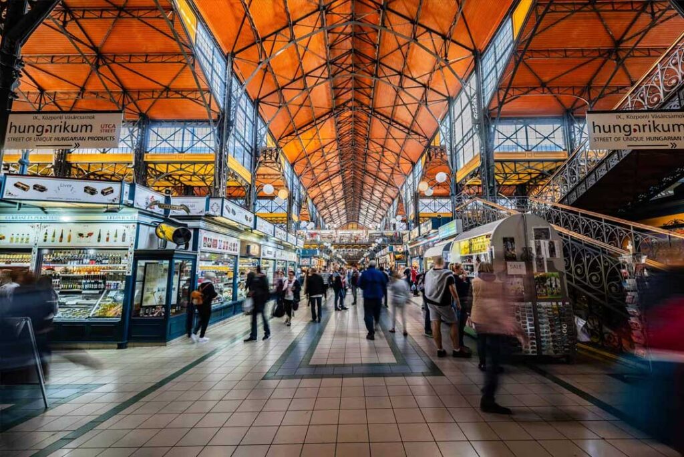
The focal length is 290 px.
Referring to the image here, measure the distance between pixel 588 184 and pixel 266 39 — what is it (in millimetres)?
14588

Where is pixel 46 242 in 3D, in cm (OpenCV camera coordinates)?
(-684, 32, 676)

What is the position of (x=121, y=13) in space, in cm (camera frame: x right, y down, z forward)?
(-792, -772, 1052)

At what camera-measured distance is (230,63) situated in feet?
45.6

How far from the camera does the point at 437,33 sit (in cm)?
1445

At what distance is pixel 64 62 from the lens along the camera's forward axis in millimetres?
11953

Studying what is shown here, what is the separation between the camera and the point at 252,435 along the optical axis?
2910 mm

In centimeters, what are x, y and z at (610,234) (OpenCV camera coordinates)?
(671, 15, 731)

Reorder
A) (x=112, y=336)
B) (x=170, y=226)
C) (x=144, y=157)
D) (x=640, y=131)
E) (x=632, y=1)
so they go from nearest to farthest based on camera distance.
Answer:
(x=640, y=131), (x=112, y=336), (x=170, y=226), (x=632, y=1), (x=144, y=157)

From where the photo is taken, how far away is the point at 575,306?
19.3 ft

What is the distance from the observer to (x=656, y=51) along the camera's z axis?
12445 mm

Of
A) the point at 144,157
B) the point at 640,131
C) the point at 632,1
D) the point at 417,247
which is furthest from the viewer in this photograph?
the point at 417,247

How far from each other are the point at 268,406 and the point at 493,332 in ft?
9.17

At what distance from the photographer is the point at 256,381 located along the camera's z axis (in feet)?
14.2

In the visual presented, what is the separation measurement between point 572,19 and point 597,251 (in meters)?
10.8

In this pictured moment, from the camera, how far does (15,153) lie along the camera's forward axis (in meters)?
14.6

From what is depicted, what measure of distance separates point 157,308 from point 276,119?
16133mm

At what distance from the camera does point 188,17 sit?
11078 mm

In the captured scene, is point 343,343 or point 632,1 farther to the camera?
point 632,1

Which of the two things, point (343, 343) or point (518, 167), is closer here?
point (343, 343)

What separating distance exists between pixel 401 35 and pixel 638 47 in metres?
9.95

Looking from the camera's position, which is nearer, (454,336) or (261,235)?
(454,336)

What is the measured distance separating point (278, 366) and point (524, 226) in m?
5.07
